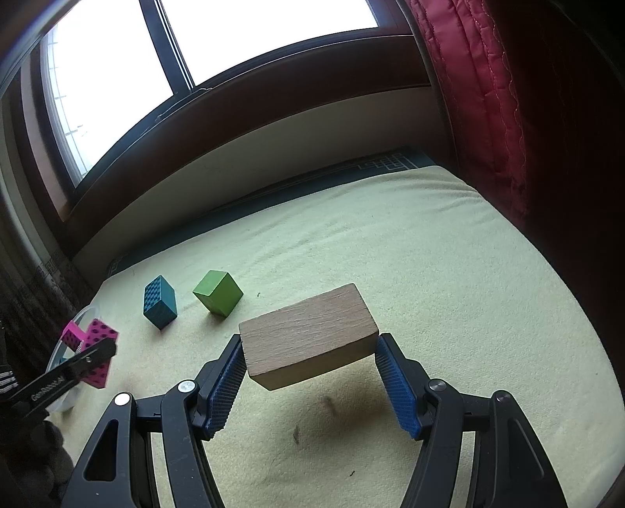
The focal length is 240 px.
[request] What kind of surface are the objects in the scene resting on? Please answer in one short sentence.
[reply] The objects are resting on a surface covered with a pale cream cloth.
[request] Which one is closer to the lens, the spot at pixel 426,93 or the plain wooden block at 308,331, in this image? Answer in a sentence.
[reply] For the spot at pixel 426,93 versus the plain wooden block at 308,331, closer to the camera is the plain wooden block at 308,331.
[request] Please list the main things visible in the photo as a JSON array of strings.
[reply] ["wooden block", "green block", "blue block", "pink blocks", "black gripper with blue pads", "second black gripper", "clear container", "cream cloth", "window", "red quilted fabric", "curtain"]
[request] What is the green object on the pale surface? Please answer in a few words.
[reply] A green block
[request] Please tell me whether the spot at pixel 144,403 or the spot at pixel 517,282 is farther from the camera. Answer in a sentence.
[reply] Depth comparison of the spot at pixel 144,403 and the spot at pixel 517,282: the farther is the spot at pixel 517,282.
